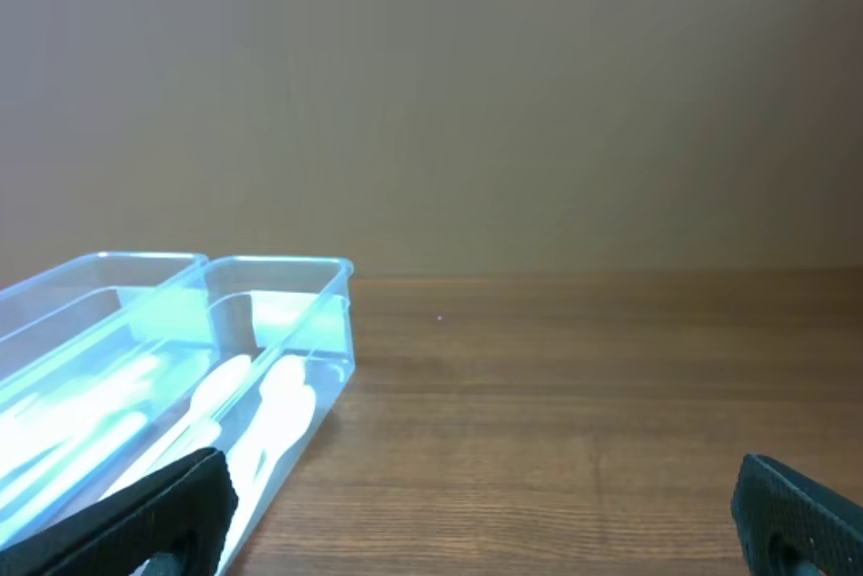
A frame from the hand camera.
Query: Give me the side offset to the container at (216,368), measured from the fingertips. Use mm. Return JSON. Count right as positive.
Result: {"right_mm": -238}
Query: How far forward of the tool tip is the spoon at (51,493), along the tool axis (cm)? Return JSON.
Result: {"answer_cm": 17.2}
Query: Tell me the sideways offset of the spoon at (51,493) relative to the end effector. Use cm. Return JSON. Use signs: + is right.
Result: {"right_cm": -27.9}
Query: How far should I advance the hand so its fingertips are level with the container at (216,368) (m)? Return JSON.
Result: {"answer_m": 0.311}
